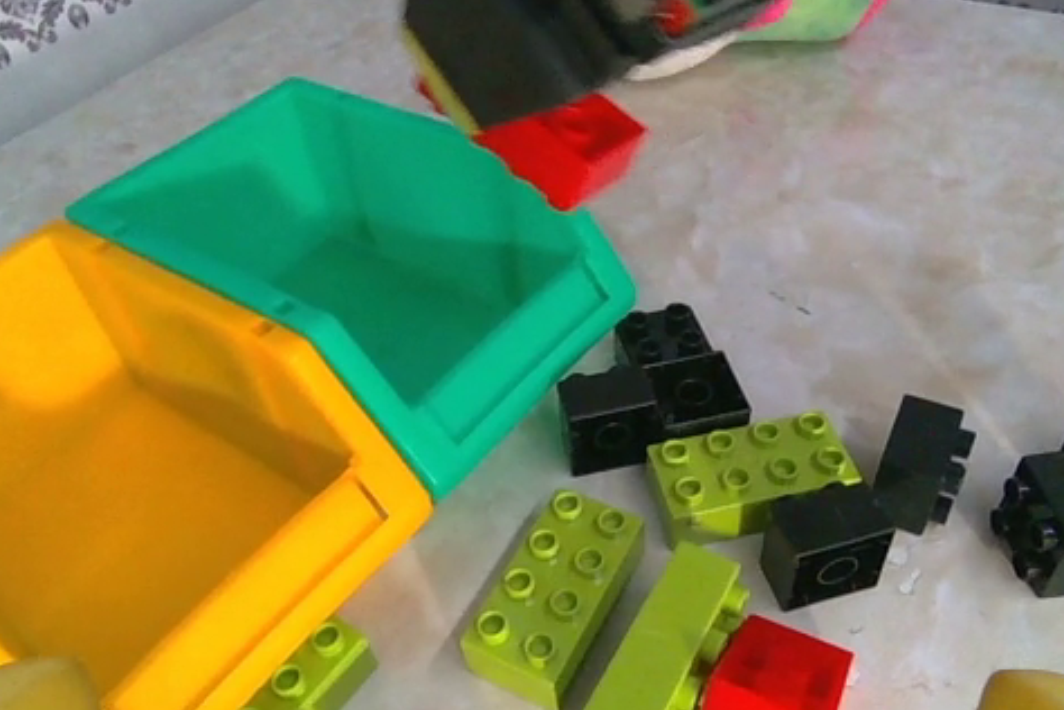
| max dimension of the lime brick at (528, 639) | 6.5 cm |
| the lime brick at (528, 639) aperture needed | 3.4 cm |
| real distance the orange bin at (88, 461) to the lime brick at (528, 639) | 20.1 cm |
